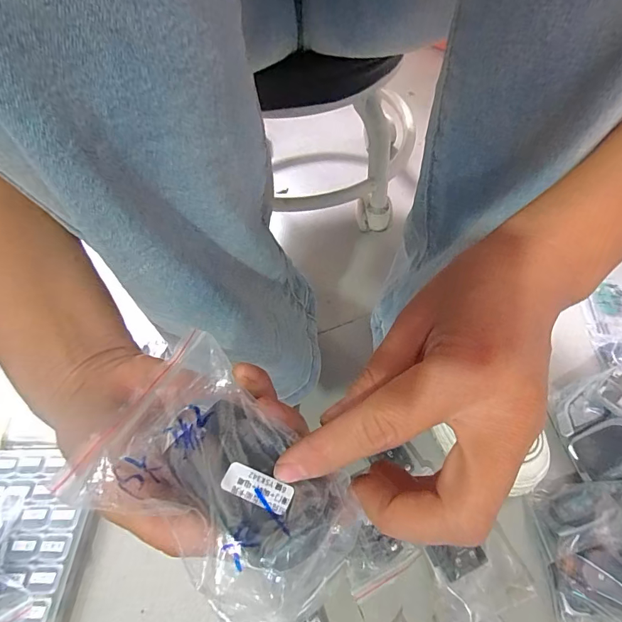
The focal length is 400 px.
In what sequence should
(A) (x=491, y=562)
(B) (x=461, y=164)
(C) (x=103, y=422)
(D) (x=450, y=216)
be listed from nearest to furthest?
(C) (x=103, y=422) → (B) (x=461, y=164) → (D) (x=450, y=216) → (A) (x=491, y=562)

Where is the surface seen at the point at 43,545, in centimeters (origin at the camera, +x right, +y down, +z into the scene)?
(-22.6, 20.3, 34.5)

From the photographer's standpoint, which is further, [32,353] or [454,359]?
[32,353]

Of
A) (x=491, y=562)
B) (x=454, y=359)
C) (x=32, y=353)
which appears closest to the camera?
(x=454, y=359)

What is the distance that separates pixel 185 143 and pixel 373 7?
0.677 feet

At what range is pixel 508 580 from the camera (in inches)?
11.61

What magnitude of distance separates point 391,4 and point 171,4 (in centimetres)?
19.9

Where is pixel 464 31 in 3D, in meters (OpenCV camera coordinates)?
(0.068, -0.121, 0.180)

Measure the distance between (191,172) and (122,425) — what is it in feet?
0.352

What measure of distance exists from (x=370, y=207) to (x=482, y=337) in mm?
449

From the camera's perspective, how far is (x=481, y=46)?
0.175 metres

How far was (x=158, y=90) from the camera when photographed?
5.86 inches

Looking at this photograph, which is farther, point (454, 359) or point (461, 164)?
point (461, 164)

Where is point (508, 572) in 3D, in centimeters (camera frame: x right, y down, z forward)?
(16.7, 22.2, 29.9)

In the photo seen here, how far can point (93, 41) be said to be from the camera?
0.129 meters

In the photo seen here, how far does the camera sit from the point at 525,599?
11.31 inches

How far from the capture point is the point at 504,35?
0.165 m

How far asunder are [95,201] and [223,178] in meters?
0.058

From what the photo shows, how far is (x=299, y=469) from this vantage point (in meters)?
0.129

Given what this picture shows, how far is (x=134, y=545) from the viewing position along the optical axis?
364mm

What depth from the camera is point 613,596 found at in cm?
26.9

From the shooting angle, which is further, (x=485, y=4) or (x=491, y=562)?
(x=491, y=562)
